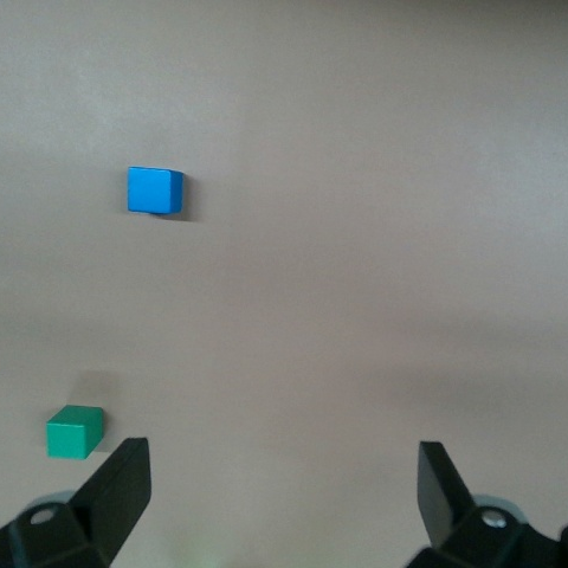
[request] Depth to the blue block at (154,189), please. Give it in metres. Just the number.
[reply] 0.513
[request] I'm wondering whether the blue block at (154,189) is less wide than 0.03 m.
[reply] No.
